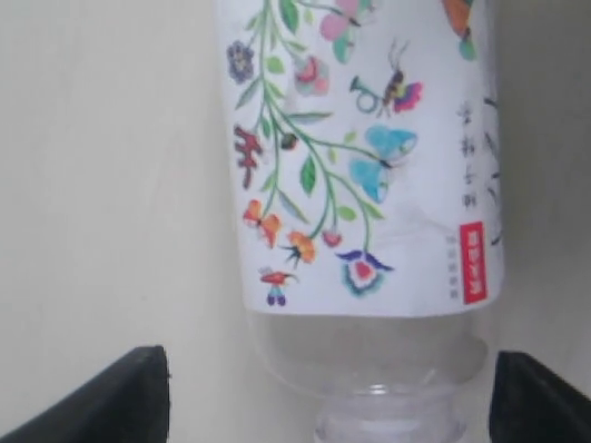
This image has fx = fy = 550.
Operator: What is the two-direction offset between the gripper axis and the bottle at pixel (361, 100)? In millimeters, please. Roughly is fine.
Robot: right 4 mm, then up 60 mm
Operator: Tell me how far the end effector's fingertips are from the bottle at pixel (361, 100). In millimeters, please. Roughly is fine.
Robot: 61 mm
